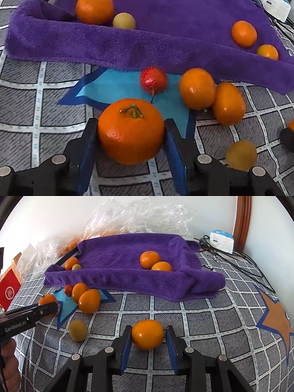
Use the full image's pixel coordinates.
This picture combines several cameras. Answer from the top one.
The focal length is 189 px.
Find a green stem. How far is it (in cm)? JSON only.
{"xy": [136, 113], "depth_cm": 10.2}
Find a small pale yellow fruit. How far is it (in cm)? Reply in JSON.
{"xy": [123, 21], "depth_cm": 18.0}
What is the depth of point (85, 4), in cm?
17.6
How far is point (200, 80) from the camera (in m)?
0.146
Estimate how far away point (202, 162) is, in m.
0.071
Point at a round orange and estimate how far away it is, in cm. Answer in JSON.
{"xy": [94, 8], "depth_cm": 17.7}
